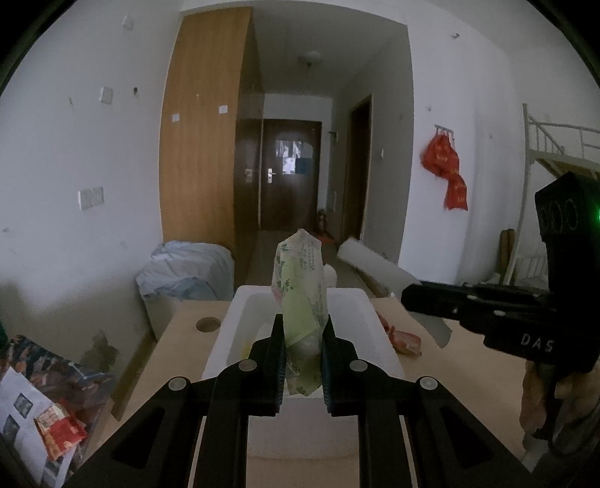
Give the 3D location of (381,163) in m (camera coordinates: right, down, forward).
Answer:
(0.751, -0.913, 1.934)

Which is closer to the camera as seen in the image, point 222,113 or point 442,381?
point 442,381

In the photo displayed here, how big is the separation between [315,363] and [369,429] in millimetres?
52

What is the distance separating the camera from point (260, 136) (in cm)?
312.9

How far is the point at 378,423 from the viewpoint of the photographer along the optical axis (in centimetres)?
5.3

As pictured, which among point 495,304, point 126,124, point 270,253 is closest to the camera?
point 495,304

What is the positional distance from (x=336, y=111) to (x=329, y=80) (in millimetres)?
653

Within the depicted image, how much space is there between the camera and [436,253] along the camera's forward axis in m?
1.762

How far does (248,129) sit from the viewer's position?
1959mm

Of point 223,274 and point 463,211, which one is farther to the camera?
point 463,211

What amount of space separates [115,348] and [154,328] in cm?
38.8

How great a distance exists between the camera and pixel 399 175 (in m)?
1.654

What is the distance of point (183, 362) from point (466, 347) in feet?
1.975

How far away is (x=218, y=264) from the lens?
142.7 centimetres

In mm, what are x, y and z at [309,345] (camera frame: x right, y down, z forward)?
(3, 38, 99)

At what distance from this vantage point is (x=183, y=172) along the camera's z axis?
4.633 feet

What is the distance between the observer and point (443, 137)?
52.92 inches

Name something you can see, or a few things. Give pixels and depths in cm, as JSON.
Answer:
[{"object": "slab", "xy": [375, 263], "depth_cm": 15.7}, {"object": "bedding-covered bin", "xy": [188, 274], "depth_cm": 123.6}, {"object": "green floral tissue pack", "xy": [300, 297], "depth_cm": 11.1}, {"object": "open white foam box", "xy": [349, 297], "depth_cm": 30.9}]
